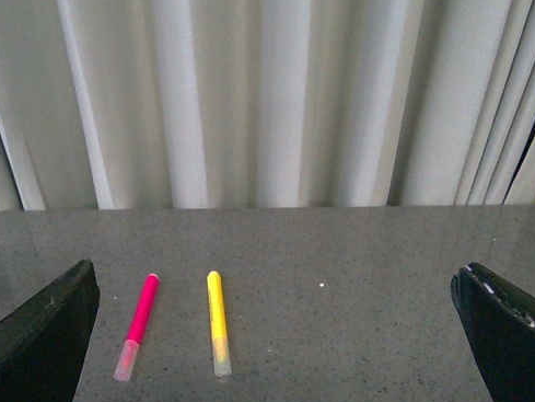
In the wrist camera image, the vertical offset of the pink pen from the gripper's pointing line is 28.9 centimeters down.
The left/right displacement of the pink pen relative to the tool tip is 11.0 centimeters left.
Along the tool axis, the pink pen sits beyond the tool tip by 19.7 centimeters.
